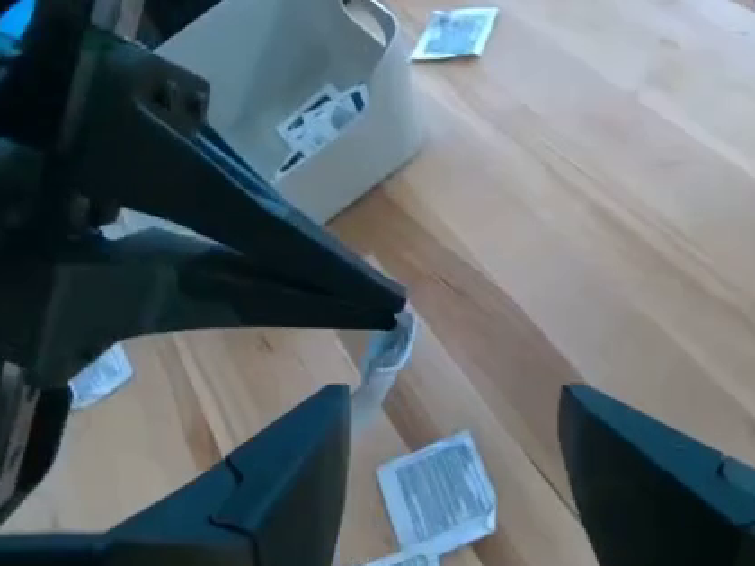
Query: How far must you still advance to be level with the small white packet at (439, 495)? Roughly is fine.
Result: 128 mm.
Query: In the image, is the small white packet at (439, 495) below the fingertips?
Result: Yes.
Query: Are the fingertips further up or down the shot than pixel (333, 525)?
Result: Up.
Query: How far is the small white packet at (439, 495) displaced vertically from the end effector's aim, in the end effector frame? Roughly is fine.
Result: Down 123 mm.
